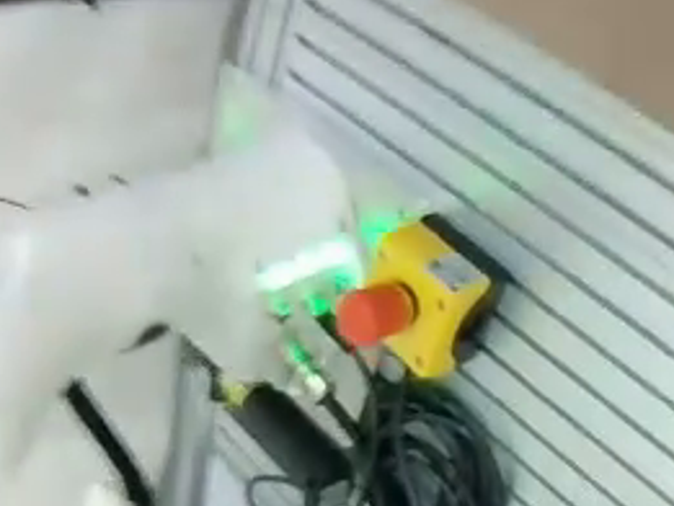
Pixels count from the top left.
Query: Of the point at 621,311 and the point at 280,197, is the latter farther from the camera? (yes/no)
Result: yes
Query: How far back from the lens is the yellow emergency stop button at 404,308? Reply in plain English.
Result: Looks like 59.6 centimeters.
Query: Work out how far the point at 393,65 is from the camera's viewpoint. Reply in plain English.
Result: I'd say 65.3 centimeters.
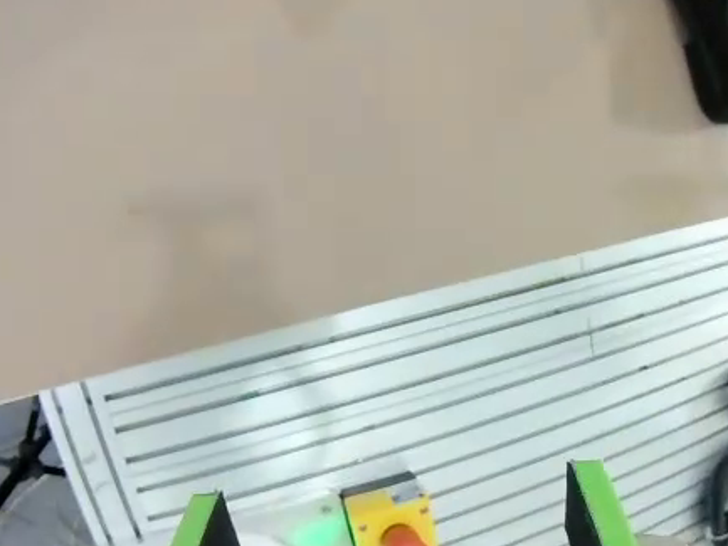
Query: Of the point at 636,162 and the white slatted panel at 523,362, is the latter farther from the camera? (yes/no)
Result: yes
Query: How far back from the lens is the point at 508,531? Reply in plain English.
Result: Looks like 60.3 centimeters.
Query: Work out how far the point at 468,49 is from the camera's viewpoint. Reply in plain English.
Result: I'd say 40.0 centimeters.
